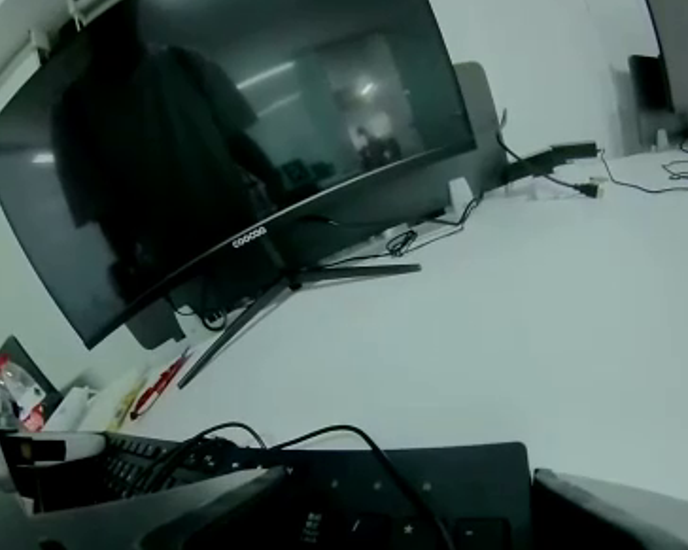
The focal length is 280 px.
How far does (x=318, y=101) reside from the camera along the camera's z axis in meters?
0.311

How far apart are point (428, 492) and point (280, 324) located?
29.5 centimetres

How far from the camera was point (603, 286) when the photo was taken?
0.494 ft

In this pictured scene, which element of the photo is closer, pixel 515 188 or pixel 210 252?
pixel 210 252

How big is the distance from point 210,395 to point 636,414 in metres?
0.334

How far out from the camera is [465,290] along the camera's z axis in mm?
231

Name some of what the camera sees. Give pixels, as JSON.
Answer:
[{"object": "thin black cable", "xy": [395, 475]}]

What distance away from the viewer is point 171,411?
0.931 feet

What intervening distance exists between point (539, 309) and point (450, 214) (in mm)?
340

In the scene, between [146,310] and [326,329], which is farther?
[146,310]

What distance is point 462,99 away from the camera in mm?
321

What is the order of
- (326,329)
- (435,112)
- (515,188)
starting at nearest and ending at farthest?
(326,329)
(435,112)
(515,188)

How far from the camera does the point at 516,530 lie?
0.058 metres

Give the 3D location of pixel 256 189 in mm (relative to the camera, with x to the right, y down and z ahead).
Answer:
(-101, -98, 333)

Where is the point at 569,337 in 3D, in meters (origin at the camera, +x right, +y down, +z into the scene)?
(0.129, 0.032, 0.129)

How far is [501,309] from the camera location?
185 millimetres

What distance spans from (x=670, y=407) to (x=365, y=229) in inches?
18.46

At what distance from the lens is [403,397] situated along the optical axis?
0.501 feet
